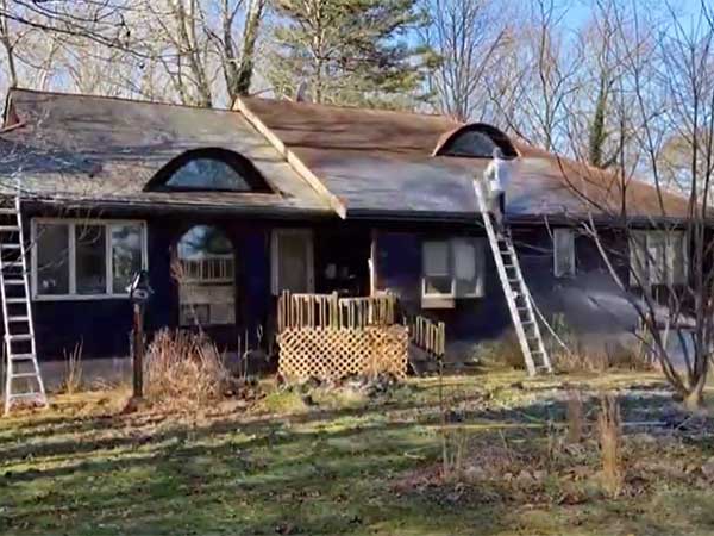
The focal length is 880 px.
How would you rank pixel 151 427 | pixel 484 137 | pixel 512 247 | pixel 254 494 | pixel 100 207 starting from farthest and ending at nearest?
pixel 484 137, pixel 512 247, pixel 100 207, pixel 151 427, pixel 254 494

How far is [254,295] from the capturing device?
13.3 m

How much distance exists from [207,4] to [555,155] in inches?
561

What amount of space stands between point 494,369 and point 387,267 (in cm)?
231

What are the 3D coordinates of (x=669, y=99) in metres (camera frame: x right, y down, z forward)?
(3.03, -1.63, 8.56)

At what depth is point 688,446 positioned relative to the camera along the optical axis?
7015 millimetres

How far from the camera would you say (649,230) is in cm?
1401

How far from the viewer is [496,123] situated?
28848 millimetres

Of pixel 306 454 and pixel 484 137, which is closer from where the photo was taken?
pixel 306 454

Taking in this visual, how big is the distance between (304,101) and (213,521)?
1530 centimetres

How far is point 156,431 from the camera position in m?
8.28

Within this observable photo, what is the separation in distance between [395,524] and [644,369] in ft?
31.3

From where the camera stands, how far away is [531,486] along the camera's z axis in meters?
5.86

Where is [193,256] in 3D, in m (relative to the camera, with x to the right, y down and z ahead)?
(-2.42, -0.17, 12.94)

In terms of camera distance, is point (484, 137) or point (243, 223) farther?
point (484, 137)

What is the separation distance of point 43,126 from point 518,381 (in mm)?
8063

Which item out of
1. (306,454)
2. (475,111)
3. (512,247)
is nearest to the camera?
(306,454)

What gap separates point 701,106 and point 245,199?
22.1 ft

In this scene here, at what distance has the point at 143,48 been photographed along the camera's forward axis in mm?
6505

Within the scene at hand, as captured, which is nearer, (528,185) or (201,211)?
(201,211)

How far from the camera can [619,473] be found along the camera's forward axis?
5.86 meters

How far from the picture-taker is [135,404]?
31.9 ft

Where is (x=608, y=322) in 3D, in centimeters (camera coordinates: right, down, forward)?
(445, 96, 1559)
